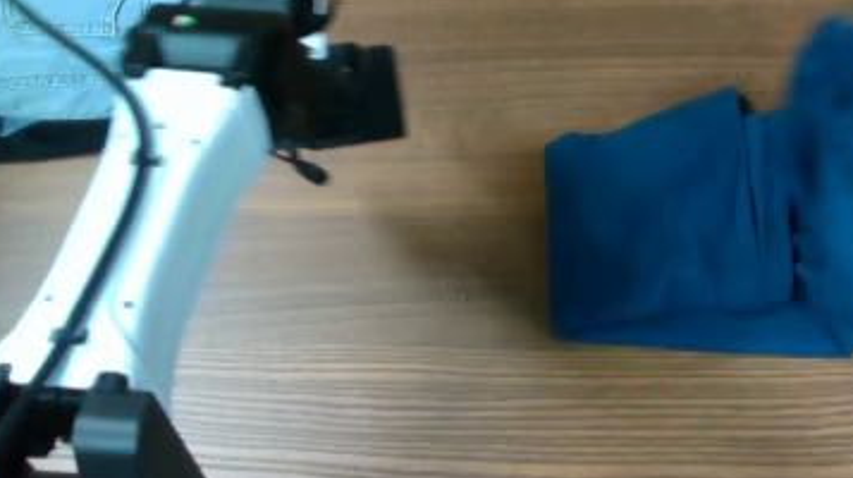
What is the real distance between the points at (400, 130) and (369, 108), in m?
0.030
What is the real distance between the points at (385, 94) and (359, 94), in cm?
2.6
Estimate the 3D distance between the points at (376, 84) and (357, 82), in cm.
2.3
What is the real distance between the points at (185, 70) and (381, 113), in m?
0.229
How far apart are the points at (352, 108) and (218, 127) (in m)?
0.222
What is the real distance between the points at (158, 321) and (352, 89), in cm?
31.0
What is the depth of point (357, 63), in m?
0.735
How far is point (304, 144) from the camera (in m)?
0.735
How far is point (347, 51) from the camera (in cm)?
73.4
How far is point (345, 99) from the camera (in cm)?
73.5
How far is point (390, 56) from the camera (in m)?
0.763
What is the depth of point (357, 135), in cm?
73.7
